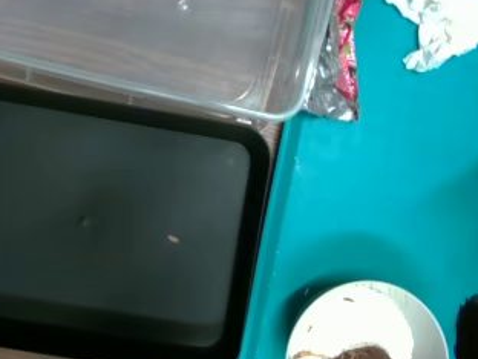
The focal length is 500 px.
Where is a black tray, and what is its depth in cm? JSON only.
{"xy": [78, 226], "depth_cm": 39.5}
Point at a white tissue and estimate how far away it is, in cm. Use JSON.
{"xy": [446, 3], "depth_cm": 40.2}
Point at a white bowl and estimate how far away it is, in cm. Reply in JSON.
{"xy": [324, 326], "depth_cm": 39.0}
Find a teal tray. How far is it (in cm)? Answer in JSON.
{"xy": [423, 191], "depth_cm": 41.7}
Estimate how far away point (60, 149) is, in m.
0.40
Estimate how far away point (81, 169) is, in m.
0.40
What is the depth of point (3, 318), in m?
0.39
